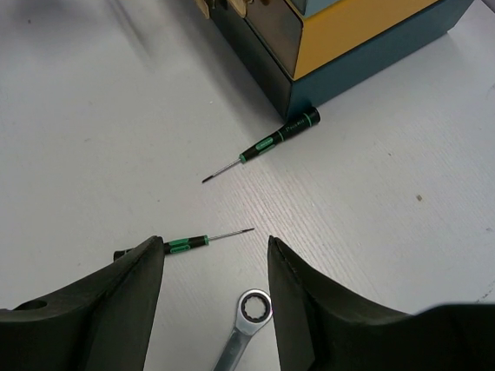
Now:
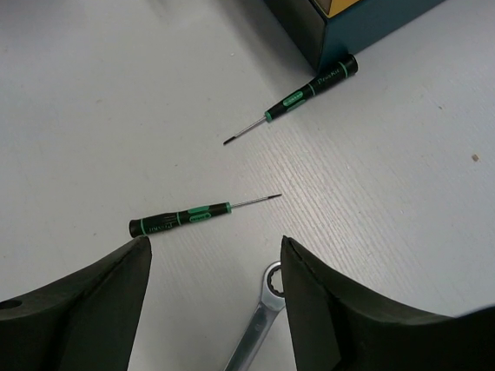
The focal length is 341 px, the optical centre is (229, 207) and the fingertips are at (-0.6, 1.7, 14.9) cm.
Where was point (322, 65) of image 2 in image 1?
[289, 115]
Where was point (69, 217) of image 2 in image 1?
[54, 248]
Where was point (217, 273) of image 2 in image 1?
[195, 300]
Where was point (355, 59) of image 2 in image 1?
[317, 111]
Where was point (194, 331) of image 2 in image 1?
[172, 356]
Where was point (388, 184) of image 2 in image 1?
[347, 220]
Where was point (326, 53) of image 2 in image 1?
[292, 105]
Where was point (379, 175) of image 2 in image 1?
[339, 212]
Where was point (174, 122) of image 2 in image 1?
[158, 161]
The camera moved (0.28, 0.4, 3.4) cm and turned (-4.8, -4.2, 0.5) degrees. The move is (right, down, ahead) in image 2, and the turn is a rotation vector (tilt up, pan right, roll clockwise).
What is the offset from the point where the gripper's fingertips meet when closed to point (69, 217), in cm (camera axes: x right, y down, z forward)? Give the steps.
Match in image 1: (54, 248)
Lens distortion: small
With the camera's turn undone = (54, 248) rotated by (4.8, 4.2, -0.5) degrees = (86, 220)
Shift in x = 86 − 69 = 17 px
Pixels from centre = 86 − 229 = -143 px
Depth = (focal length × move right − pixels from centre × move ahead) / shift = (341 × 0.28 − (-143) × 3.4) / 17 = (95.48 − (-486.2)) / 17 = 581.68 / 17 = 34.2 cm
Right of the camera ≈ -16.2 cm
Down from the camera ≈ 1.0 cm
From the fingertips = (right, down, depth) − fingertips = (-16.2, 1.0, 34.2) − (-0.6, 1.7, 14.9) = (-15.6, -0.7, 19.3) cm
Would closing now pinch that exact spot? no
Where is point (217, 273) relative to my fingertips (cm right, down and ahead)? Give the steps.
Match in image 1: (195, 300)
Lens distortion: small
With the camera's turn undone = (195, 300) rotated by (4.8, 4.2, -0.5) degrees = (221, 270)
Shift in x = 221 − 217 = 4 px, too small to triangulate
Depth by eye ≈ 32.0 cm
Right of the camera = (x − centre x) × depth / focal length = (217 − 229) × 32.0 / 341 = -1.1 cm
Down from the camera = (y − centre y) × depth / focal length = (273 − 207) × 32.0 / 341 = 6.2 cm
From the fingertips = (right, down, depth) − fingertips = (-1.1, 6.2, 32.0) − (-0.6, 1.7, 14.9) = (-0.5, 4.5, 17.1) cm
Would closing now pinch that exact spot? no
